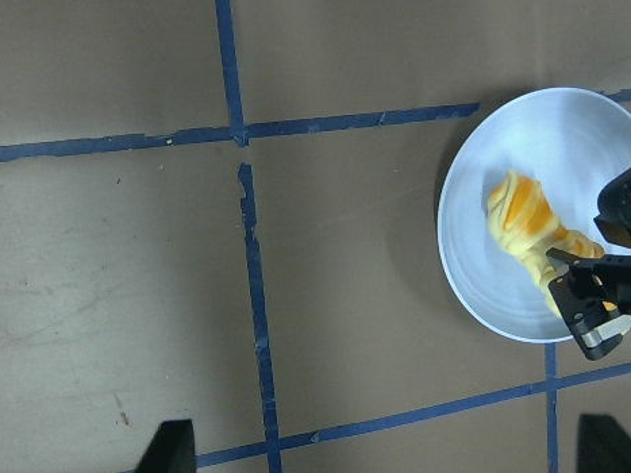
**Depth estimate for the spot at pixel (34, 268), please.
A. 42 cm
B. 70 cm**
A.

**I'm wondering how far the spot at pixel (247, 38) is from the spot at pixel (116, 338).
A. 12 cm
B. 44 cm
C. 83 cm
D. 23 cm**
D.

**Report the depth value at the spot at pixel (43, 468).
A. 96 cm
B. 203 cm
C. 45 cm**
C.

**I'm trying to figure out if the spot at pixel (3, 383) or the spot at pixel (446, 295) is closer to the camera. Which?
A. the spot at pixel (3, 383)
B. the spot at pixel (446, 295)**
A.

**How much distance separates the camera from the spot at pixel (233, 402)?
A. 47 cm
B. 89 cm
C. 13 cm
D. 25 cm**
A.

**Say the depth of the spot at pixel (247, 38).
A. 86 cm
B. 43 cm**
B.

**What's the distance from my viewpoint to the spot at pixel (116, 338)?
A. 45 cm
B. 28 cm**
A.

